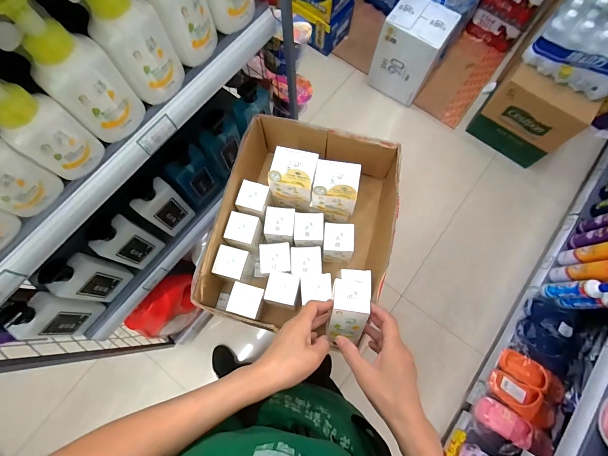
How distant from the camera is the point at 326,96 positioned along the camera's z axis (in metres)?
1.609

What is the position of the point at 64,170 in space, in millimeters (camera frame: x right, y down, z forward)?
(-332, -79, 446)

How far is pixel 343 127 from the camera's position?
166.2cm

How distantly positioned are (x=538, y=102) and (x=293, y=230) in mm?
1313

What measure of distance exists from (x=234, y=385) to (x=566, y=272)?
1.388 m

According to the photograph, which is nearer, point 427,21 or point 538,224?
point 427,21

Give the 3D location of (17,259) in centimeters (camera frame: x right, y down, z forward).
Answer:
(-39.9, 4.4, 44.9)

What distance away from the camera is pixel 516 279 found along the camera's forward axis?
1.456 metres

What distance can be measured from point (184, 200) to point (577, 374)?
147.4cm

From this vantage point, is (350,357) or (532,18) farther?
(532,18)

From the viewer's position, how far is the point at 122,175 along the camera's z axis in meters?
0.504

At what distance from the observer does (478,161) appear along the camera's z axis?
1.568 meters

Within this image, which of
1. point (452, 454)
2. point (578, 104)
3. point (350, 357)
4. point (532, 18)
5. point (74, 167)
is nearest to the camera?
point (350, 357)

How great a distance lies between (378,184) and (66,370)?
4.532 ft

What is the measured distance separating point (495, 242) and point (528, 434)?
29.52 inches

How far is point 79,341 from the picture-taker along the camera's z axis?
73.2cm

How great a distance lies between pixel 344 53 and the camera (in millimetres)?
1793

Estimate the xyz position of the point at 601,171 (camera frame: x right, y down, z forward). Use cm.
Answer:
(136.5, -25.7, 147.3)

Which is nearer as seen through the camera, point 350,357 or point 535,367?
point 350,357

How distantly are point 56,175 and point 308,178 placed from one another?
366 millimetres

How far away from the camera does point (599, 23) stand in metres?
1.129

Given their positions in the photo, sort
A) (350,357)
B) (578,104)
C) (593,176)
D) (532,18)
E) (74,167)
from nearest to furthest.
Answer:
(350,357) → (74,167) → (578,104) → (593,176) → (532,18)

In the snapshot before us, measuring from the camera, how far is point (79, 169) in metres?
0.460
